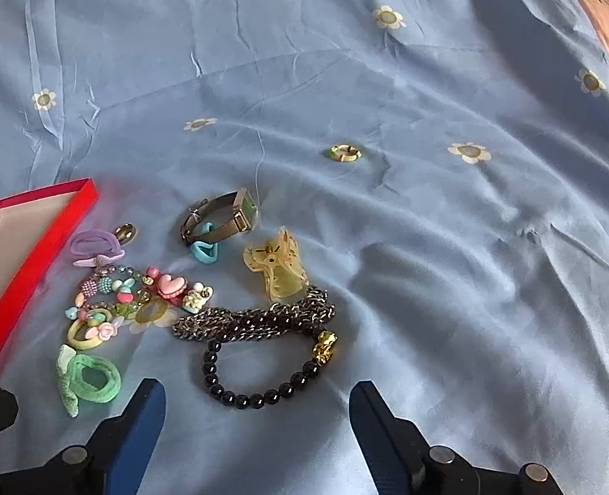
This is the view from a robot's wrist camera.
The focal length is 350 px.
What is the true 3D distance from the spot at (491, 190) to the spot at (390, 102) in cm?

20.6

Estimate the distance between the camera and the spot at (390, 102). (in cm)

43.8

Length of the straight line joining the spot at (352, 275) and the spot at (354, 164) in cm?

13.8

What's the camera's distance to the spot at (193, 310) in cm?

20.5

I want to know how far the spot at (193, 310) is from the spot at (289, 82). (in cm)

37.7

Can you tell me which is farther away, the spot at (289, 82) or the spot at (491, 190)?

spot at (289, 82)

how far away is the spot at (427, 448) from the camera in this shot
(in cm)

7.6

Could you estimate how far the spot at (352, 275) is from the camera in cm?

22.3

